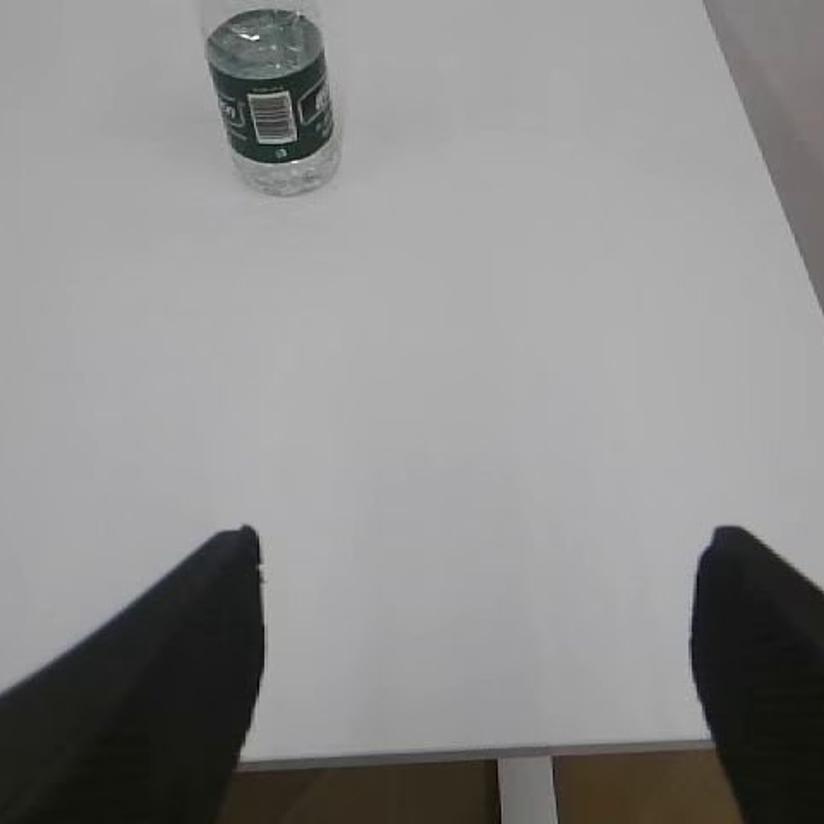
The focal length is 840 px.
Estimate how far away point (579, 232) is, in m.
0.478
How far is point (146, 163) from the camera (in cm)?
49.7
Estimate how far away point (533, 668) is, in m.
0.330
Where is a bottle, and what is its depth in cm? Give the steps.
Pixel: (266, 55)
Endpoints: (218, 102), (326, 83)
Size in the image = sqrt((326 - 218)^2 + (102 - 83)^2) = 110 px
Real size ≈ 5.6 cm
Distance = focal length * real size / size in the image = 840 * 5.6 / 110 = 42.8 cm
